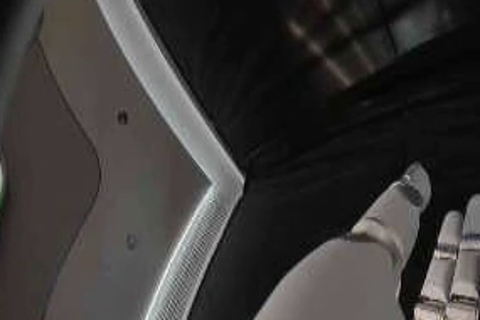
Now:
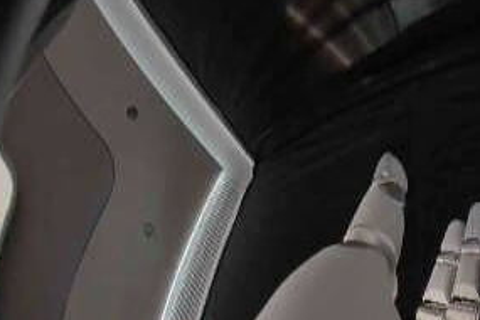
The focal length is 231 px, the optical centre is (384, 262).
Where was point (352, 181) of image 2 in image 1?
[341, 212]
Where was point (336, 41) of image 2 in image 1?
[335, 59]
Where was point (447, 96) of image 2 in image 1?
[447, 127]
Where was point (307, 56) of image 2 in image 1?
[305, 72]
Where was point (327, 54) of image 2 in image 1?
[326, 72]
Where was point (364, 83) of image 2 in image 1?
[361, 106]
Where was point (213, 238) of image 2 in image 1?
[197, 255]
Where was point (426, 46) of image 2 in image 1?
[428, 72]
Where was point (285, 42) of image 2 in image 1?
[281, 58]
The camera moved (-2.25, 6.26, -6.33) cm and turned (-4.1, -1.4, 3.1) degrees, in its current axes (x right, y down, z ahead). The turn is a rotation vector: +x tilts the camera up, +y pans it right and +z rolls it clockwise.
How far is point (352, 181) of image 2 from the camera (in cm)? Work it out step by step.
In image 1: (341, 212)
Lens distortion: too large to triangulate
Depth by eye ≈ 94.0 cm
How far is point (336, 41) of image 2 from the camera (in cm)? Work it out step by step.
In image 1: (335, 59)
Lens distortion: too large to triangulate
Depth by eye ≈ 100.2 cm
